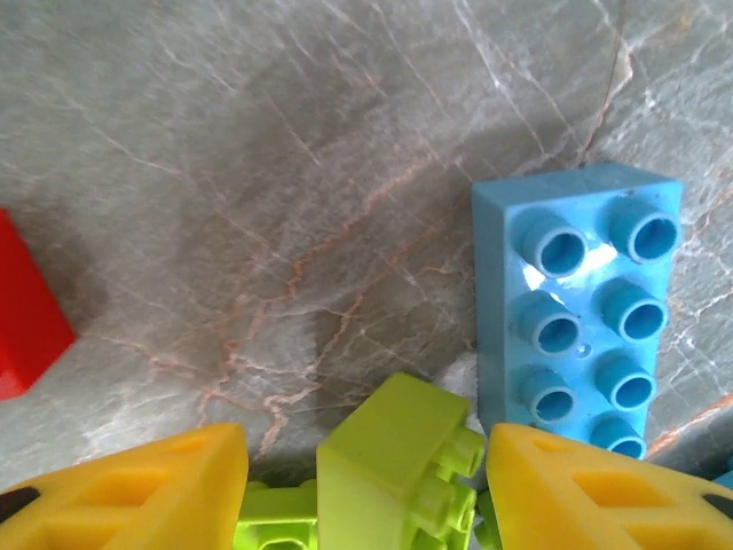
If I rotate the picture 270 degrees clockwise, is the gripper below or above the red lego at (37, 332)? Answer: above
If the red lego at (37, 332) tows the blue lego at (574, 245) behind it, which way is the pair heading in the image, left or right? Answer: left
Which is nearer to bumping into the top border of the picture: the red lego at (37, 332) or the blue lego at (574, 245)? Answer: the blue lego
